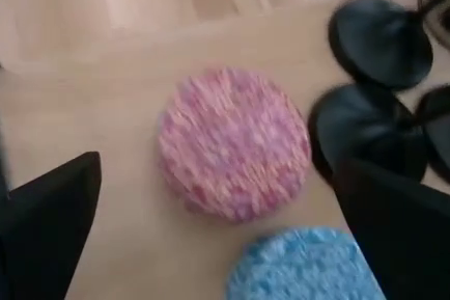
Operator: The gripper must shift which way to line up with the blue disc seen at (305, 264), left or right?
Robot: right
